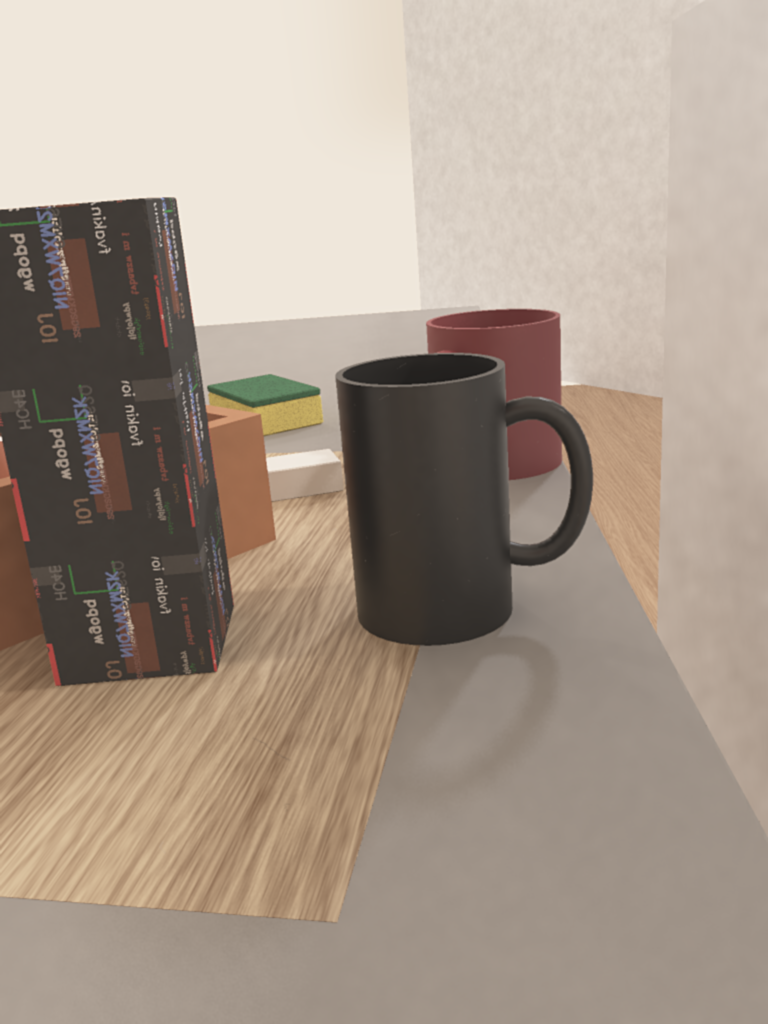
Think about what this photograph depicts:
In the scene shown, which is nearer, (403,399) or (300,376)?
(403,399)

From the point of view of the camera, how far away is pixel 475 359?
416 mm

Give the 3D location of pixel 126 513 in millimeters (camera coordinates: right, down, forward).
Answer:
(-102, 1, 366)

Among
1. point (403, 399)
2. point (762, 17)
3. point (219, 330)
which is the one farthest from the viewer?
point (219, 330)

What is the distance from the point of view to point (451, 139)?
17.651ft

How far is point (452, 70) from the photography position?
5230 mm

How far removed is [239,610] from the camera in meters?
0.449

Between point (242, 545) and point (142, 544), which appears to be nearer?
point (142, 544)

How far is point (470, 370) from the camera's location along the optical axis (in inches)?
16.54

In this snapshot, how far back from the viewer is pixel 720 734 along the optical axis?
132.3 centimetres

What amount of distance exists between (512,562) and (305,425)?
15.92 inches

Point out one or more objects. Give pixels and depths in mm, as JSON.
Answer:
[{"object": "mug", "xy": [442, 493], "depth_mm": 377}, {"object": "sponge", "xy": [271, 401], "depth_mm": 767}]

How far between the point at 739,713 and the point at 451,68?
487.3 centimetres

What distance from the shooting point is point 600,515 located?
3074 millimetres

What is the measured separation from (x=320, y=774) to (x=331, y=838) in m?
0.034

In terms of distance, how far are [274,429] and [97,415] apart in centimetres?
42.3

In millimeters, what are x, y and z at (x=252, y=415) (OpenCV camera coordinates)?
(-73, -53, 511)

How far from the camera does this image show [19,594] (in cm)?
42.9
